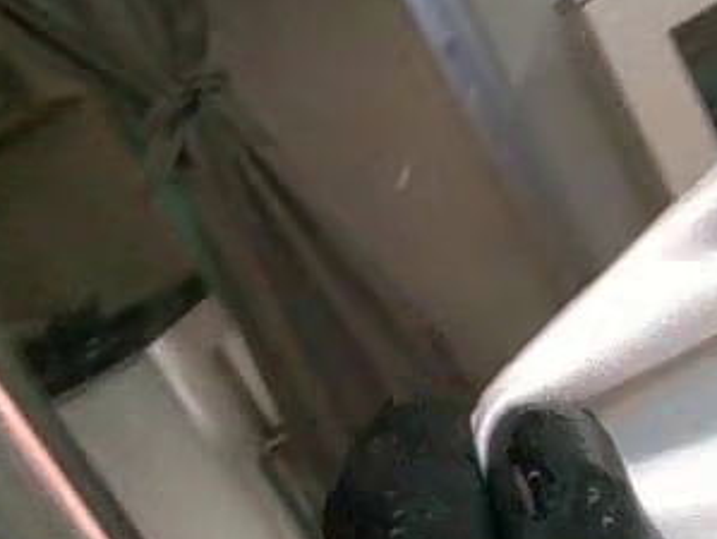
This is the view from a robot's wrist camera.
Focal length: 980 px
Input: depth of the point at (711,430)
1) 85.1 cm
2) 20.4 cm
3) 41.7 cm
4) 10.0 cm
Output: 4)
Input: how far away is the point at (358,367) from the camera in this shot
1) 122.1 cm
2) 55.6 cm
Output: 1)
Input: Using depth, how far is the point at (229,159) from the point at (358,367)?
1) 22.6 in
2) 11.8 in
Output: 2)
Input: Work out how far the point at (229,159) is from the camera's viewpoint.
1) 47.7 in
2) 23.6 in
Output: 1)
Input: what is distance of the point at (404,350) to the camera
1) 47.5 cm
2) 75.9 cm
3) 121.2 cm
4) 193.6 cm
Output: 3)
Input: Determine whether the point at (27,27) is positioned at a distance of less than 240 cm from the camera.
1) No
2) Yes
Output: 2)
